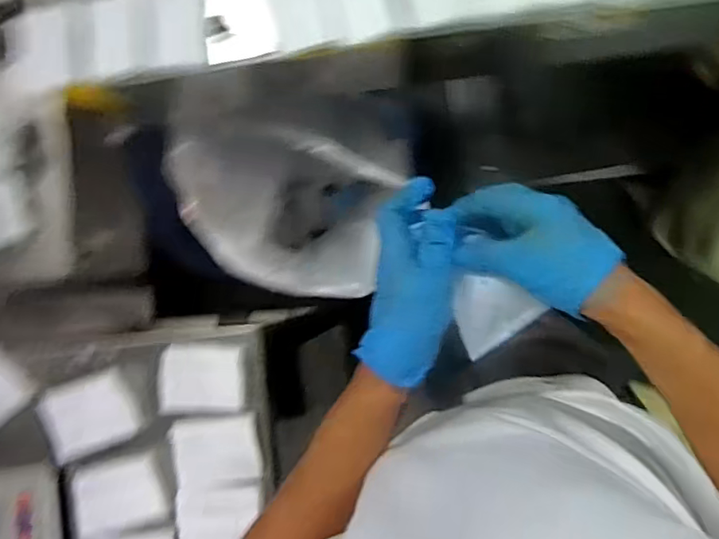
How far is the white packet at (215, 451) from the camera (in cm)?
60.2
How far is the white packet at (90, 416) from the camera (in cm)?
61.4
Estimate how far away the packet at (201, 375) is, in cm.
60.6
